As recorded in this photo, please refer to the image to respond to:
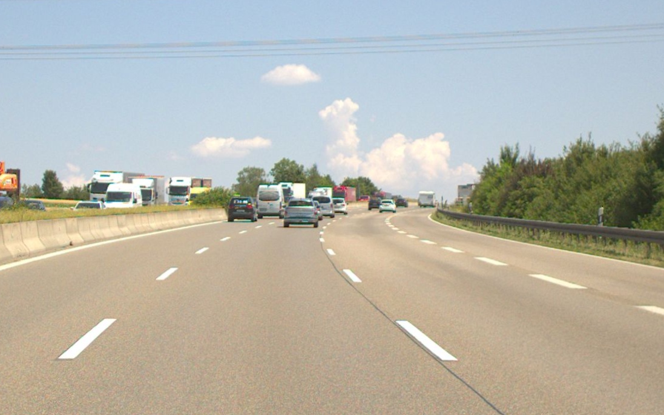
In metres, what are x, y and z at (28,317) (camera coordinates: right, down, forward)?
(-3.82, 1.38, 26.01)

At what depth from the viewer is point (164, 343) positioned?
2170cm

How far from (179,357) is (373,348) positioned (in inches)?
103

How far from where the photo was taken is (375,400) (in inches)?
630

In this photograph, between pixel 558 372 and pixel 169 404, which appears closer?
pixel 169 404

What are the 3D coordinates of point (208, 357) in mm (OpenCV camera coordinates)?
(-1189, 1433, 19947)

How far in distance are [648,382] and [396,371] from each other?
2.32 m

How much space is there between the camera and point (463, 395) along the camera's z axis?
1650cm

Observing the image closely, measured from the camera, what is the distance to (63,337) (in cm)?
2241

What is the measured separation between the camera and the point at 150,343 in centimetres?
2166

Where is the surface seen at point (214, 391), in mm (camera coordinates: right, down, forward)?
(-939, 1464, 16563)

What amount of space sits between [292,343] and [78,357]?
328 centimetres

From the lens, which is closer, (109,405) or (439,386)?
(109,405)

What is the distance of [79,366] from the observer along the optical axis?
18.7m

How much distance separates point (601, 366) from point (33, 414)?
7.06 m

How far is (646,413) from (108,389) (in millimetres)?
4257

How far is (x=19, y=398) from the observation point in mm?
15738

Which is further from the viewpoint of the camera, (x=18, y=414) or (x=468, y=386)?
(x=468, y=386)

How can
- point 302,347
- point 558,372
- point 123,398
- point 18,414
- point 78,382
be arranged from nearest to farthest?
point 18,414 < point 123,398 < point 78,382 < point 558,372 < point 302,347

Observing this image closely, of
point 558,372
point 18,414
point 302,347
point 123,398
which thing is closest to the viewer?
point 18,414

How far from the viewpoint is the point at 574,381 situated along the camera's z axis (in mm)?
18080

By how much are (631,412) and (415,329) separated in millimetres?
9250

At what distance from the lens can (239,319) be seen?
26418 mm
